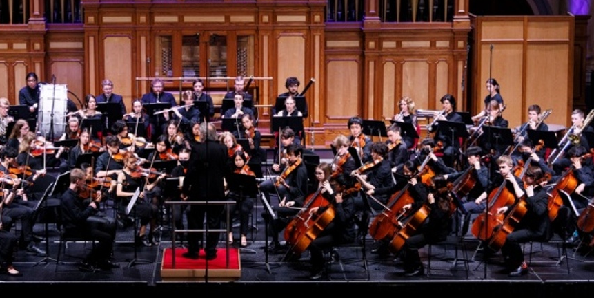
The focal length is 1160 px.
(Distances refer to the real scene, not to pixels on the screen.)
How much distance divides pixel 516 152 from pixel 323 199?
2678mm

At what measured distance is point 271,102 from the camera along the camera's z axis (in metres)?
16.4

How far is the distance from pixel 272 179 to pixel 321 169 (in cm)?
117

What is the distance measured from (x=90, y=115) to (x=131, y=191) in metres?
2.45

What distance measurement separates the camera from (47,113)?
14.5m

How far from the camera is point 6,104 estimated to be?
1369 centimetres

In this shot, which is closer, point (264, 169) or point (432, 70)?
point (264, 169)

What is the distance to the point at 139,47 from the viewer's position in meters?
16.4

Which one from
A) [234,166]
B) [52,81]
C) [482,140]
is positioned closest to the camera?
[234,166]

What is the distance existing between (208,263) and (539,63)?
26.9ft

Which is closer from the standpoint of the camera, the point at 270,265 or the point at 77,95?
the point at 270,265

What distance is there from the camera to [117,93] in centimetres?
1640

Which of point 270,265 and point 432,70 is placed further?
point 432,70

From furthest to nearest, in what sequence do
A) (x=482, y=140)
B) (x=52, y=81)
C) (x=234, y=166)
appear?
(x=52, y=81) > (x=482, y=140) > (x=234, y=166)

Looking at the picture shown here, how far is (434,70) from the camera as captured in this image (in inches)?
660

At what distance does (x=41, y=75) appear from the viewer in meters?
16.6

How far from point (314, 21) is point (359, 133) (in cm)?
456

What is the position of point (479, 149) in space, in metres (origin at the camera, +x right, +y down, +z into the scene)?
(1.87, 0.00, 12.01)

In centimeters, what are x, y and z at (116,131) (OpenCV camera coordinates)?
(-197, -19, 1259)

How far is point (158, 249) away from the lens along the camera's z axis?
11647 millimetres

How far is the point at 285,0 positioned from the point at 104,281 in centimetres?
701

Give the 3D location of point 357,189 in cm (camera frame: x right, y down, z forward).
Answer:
(55, 37, 1060)

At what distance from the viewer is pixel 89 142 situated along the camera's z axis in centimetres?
1219
